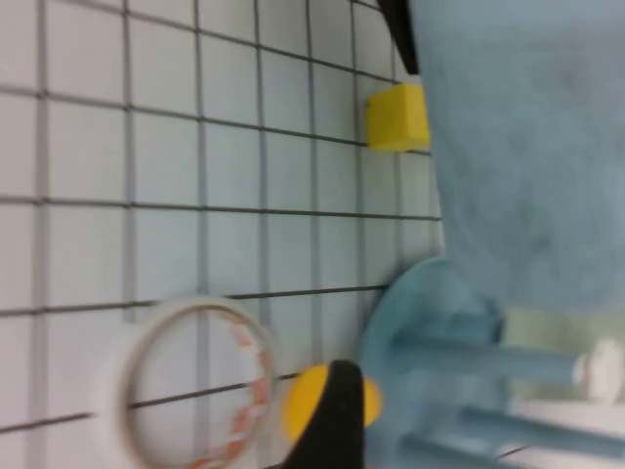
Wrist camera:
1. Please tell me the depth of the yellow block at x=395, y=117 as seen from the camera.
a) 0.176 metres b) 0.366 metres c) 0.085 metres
b
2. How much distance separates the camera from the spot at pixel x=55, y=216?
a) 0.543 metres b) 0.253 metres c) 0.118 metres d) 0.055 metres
b
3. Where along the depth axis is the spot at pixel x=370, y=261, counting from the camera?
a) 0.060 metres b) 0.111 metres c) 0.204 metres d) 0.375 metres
d
